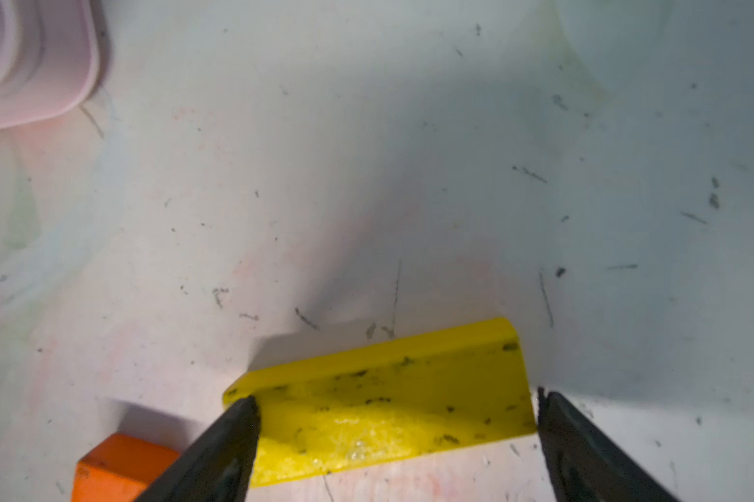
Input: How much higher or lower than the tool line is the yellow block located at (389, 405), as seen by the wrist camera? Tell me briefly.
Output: 0.3 centimeters up in the tool frame.
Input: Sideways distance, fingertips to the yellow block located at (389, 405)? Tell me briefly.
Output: That's 0.1 centimeters left.
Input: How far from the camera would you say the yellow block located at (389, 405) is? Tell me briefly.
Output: Close to 9.3 centimeters.
